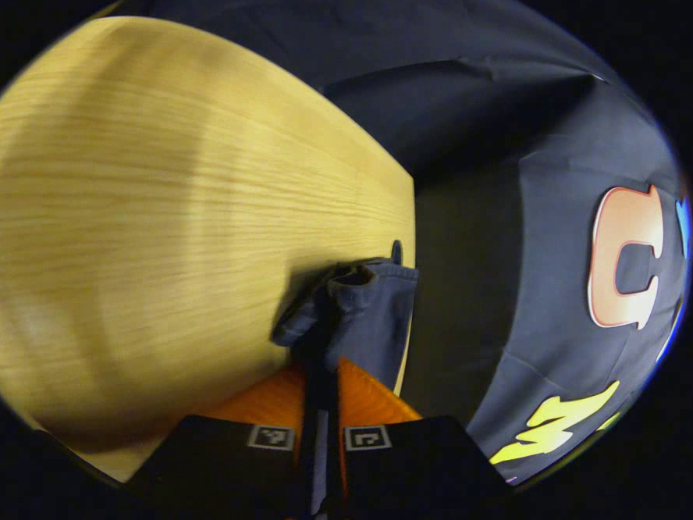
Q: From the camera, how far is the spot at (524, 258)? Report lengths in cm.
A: Relative to the camera, the spot at (524, 258) sits at a depth of 31.6 cm.
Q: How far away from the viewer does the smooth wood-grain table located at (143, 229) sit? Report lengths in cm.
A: Looking through the camera, the smooth wood-grain table located at (143, 229) is about 5.7 cm away.
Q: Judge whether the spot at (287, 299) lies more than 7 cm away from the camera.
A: yes
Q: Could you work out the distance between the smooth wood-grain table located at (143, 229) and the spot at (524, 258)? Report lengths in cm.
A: From the smooth wood-grain table located at (143, 229) to the spot at (524, 258) it is 42.5 cm.
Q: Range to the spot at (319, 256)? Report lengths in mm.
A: Measured from the camera, the spot at (319, 256) is 152 mm away.
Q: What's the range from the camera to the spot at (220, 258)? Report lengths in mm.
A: The spot at (220, 258) appears at a camera distance of 87 mm.
